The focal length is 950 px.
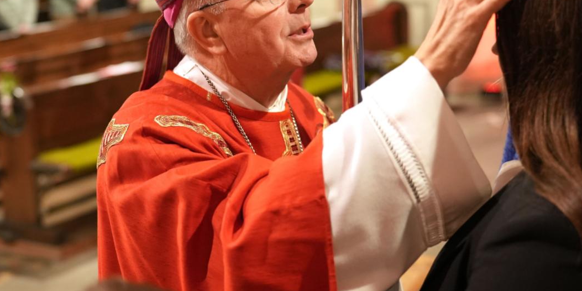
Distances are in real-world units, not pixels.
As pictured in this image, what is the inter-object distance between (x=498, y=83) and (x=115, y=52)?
5.56 metres

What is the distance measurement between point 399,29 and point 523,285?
761cm

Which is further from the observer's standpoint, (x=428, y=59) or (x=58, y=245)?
(x=58, y=245)

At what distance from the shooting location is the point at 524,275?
1.07 m

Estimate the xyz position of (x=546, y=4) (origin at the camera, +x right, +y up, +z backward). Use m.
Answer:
(0.30, 0.16, -1.11)

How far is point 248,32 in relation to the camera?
1.72 metres

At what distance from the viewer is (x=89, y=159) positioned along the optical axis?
17.1 feet

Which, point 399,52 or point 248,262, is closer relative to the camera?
point 248,262

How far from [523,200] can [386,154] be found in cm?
23

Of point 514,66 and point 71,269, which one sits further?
point 71,269

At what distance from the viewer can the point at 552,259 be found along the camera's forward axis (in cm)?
106

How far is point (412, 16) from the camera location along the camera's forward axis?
8987 millimetres

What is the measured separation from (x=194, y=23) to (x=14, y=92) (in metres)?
3.75

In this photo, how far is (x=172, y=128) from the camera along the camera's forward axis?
157 cm

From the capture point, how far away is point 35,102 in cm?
525

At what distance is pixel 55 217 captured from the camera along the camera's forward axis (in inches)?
228

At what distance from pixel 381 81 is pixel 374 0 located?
26.4ft

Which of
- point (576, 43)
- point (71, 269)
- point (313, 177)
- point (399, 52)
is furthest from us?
point (399, 52)

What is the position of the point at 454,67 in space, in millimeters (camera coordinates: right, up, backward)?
(216, 103, -1264)

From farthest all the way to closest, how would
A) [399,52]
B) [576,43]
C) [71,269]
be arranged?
[399,52], [71,269], [576,43]

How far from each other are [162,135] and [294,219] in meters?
0.36

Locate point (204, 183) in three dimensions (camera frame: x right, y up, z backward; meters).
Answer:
(-0.13, -0.06, -1.41)

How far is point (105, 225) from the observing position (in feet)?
5.33
